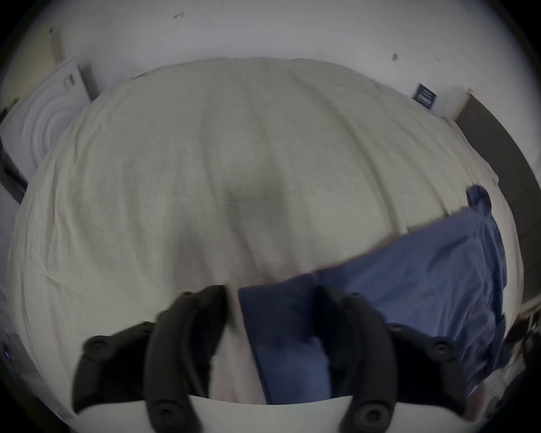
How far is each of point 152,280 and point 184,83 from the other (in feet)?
1.37

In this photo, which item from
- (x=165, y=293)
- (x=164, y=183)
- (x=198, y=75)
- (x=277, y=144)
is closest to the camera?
(x=165, y=293)

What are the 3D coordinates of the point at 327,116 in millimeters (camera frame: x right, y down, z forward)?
(88, -152, 217)

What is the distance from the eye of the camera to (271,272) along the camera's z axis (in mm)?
113

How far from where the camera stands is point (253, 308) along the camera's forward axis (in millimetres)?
108

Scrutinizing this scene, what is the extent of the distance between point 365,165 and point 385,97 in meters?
0.45

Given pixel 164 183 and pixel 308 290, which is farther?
pixel 164 183

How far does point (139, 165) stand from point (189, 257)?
0.13 metres

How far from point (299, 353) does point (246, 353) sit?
3.9cm

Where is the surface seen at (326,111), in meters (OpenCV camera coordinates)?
(0.090, -0.168, 0.225)

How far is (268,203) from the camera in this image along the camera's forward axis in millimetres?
137

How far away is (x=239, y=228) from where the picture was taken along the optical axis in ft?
0.41

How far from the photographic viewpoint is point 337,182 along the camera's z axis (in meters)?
0.15

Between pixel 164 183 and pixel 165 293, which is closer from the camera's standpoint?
pixel 165 293

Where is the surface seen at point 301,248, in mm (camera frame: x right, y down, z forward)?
(23, 24, 123)

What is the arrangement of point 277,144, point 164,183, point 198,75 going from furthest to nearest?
point 198,75
point 277,144
point 164,183

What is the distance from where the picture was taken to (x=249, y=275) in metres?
0.11

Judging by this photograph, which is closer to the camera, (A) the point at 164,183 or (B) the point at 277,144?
(A) the point at 164,183

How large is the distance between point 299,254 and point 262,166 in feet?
0.29

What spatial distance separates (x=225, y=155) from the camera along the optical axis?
0.524 feet

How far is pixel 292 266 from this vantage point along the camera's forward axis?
0.12 metres

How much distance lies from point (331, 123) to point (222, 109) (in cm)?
16.0

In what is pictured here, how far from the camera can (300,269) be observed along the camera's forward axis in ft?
0.38
